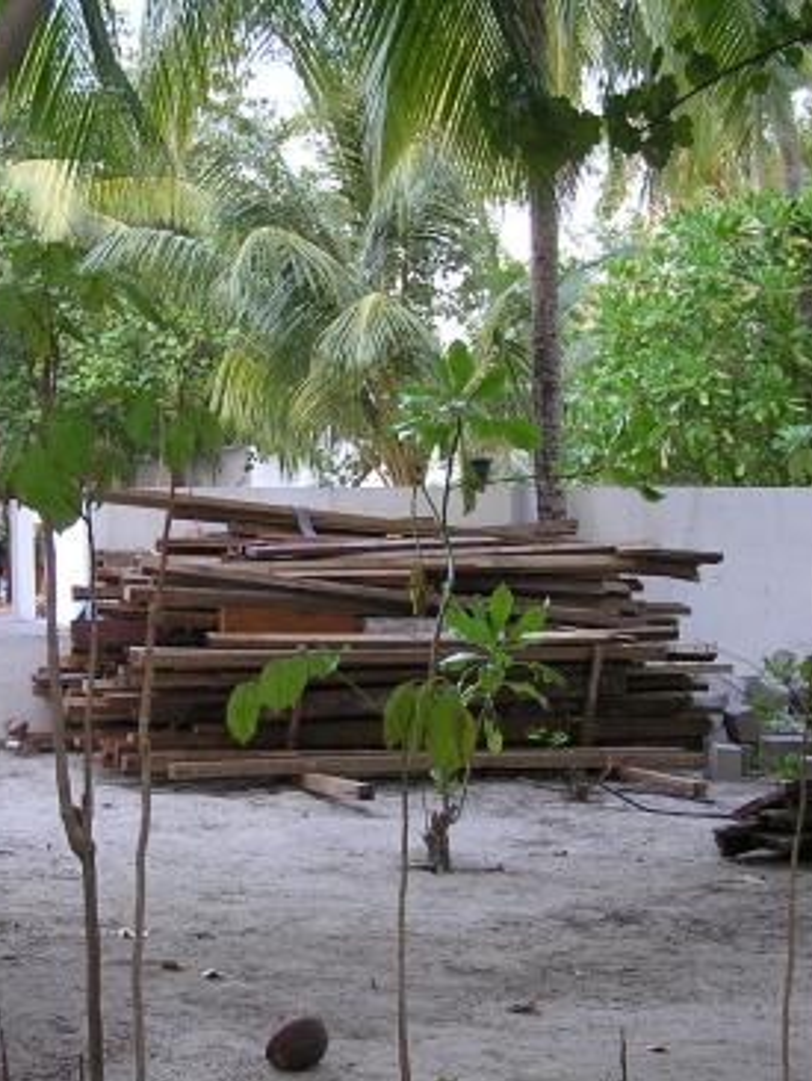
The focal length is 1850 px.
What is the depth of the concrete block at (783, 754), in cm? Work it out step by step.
Opposite edges: (749, 753), (810, 748)
Real span: about 43.9 cm
Span in pixels = sqrt((810 - 749)^2 + (753 - 748)^2) = 61 px
Distance = focal length * real span / span in pixels = 1850 * 43.9 / 61 = 1331.4 cm
